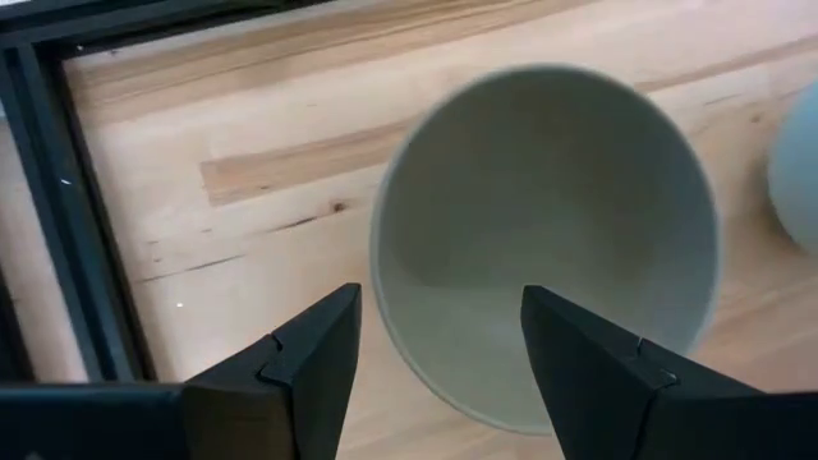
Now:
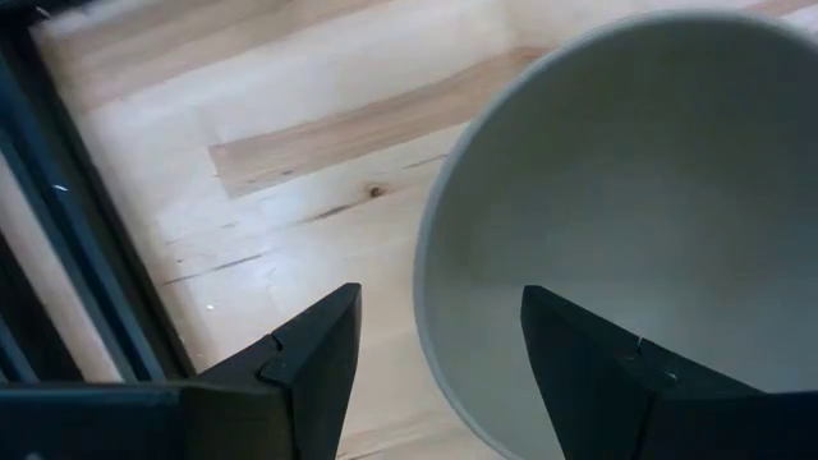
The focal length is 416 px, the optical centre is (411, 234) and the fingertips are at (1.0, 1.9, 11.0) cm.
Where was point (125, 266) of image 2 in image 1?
[108, 262]
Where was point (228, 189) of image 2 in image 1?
[211, 199]
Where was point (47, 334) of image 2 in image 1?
[11, 331]
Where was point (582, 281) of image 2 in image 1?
[502, 281]
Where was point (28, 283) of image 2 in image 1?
[5, 276]
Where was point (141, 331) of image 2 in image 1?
[115, 327]
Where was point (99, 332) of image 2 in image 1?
[73, 328]
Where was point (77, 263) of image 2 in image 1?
[66, 257]
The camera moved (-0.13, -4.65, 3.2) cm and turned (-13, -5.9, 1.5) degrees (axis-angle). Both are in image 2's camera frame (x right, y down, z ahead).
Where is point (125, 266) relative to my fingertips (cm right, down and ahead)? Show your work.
Same point in image 1: (108, 262)
Lens distortion: small
Without the rotation = (108, 262) rotated by (13, 5.9, -1.5) degrees = (167, 175)
Shift in y = 175 - 266 = -91 px
Pixels from centre = 175 - 234 = -59 px
Depth = (focal length · move down - pixels from centre · move ahead) / shift = (416 · (-4.65) - (-59) · 3.2) / (-91) = (-1934.4 - (-188.8)) / (-91) = -1745.6 / (-91) = 19.2 cm
Right of the camera ≈ -13.4 cm
Down from the camera ≈ 1.5 cm
From the fingertips = (right, down, depth) - fingertips = (-13.4, 1.5, 19.2) - (1.0, 1.9, 11.0) = (-14.4, -0.4, 8.2) cm
Is that point where the fingertips would close? no
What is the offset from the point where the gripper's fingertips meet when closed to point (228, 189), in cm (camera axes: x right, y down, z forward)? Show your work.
Same point in image 1: (211, 199)
Lens distortion: small
Without the rotation = (211, 199) rotated by (13, 5.9, -1.5) degrees = (252, 109)
Shift in y = 109 - 189 = -80 px
Pixels from centre = 109 - 234 = -125 px
Depth = (focal length · move down - pixels from centre · move ahead) / shift = (416 · (-4.65) - (-125) · 3.2) / (-80) = (-1934.4 - (-400)) / (-80) = -1534.4 / (-80) = 19.2 cm
Right of the camera = (x - centre x) · depth / focal length = (228 - 411) · 19.2 / 416 = -8.4 cm
Down from the camera = (y - centre y) · depth / focal length = (189 - 234) · 19.2 / 416 = -2.1 cm
From the fingertips = (right, down, depth) - fingertips = (-8.4, -2.1, 19.2) - (1.0, 1.9, 11.0) = (-9.4, -4.0, 8.2) cm
Is that point where the fingertips would close? no
